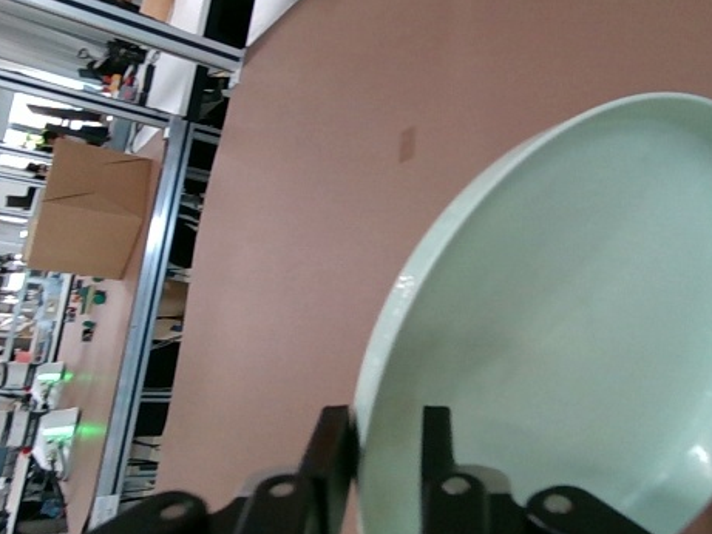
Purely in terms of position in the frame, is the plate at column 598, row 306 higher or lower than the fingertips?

higher

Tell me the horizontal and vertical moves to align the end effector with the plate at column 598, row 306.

right 6.7 cm, up 2.9 cm

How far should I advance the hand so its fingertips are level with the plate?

3.5 cm

